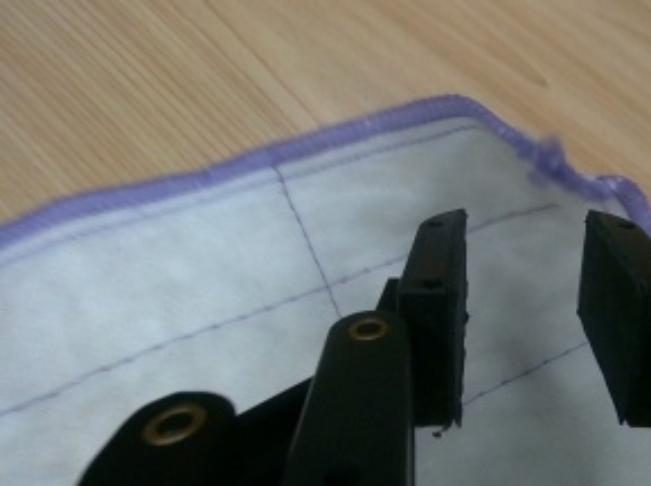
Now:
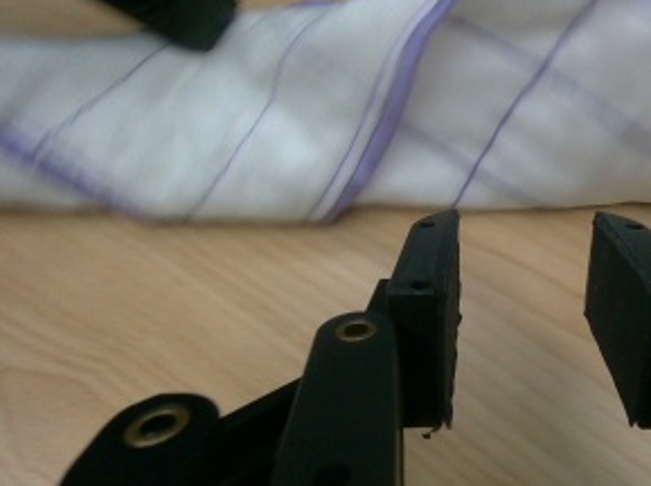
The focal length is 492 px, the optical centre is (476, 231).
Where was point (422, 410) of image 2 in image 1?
on the gripper
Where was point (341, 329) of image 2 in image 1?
on the gripper
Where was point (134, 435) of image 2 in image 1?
on the gripper
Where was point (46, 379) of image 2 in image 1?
out of view
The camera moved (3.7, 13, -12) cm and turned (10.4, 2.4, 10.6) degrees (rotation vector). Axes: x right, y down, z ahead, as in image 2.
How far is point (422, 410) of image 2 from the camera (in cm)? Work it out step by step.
Match in image 1: it moves with the camera, so can't triangulate
Depth by eye ~ 7.9 cm
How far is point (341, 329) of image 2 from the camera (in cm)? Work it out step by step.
Match in image 1: it moves with the camera, so can't triangulate
Depth by eye ~ 7.0 cm
